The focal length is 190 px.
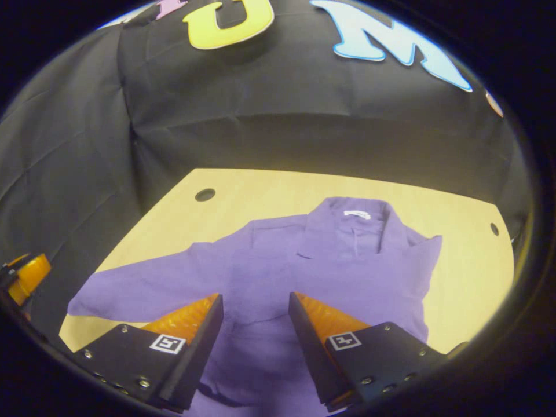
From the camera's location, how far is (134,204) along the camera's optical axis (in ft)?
2.509

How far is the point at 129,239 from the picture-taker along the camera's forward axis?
0.326m

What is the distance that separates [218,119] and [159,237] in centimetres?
40.3

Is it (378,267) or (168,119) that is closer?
(378,267)

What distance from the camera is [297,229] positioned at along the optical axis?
1.079 feet

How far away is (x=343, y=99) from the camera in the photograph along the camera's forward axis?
345 millimetres

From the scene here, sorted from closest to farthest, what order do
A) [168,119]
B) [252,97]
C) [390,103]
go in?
[390,103] → [252,97] → [168,119]

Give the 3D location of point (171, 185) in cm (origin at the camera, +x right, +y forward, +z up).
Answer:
(-44.1, 67.8, 11.2)

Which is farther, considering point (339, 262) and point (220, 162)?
point (220, 162)

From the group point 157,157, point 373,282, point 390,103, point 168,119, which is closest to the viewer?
point 373,282

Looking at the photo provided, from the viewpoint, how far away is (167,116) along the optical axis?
47.5 centimetres

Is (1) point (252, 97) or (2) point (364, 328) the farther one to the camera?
(1) point (252, 97)

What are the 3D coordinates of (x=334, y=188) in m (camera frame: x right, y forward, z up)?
(0.143, 0.453, 0.057)

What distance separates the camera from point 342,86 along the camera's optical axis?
0.322 m

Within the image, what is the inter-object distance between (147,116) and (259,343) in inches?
31.11

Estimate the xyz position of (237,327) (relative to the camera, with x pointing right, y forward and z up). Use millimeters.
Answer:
(-45, 182, -167)

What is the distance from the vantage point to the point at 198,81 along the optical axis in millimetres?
390

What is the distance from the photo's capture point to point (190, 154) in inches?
22.39

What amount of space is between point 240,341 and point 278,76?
0.580 meters

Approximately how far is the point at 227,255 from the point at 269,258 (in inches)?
2.79

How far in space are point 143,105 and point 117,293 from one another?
0.691m

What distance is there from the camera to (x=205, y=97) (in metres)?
0.427

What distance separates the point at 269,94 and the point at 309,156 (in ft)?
0.708
